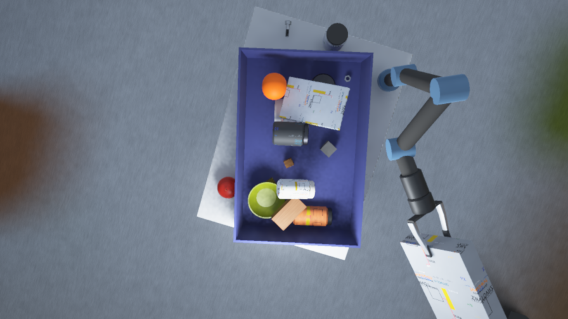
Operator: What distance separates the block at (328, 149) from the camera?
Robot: 1.31 m
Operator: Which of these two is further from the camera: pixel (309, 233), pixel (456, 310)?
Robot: pixel (309, 233)
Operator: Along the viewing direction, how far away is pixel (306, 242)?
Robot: 1.23 m
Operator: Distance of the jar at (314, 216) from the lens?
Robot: 1.31 m
